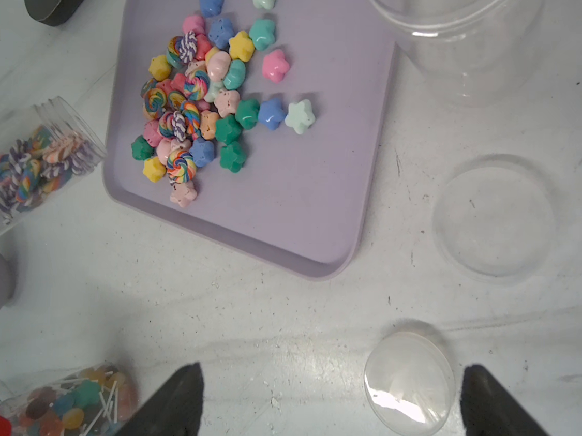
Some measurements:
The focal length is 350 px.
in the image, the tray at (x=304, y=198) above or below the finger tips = above
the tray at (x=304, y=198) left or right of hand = left
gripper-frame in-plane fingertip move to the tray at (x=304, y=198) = 2.2 centimeters to the left and 4.0 centimeters down
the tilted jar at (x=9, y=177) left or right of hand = left
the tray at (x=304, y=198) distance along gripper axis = 17.4 centimeters
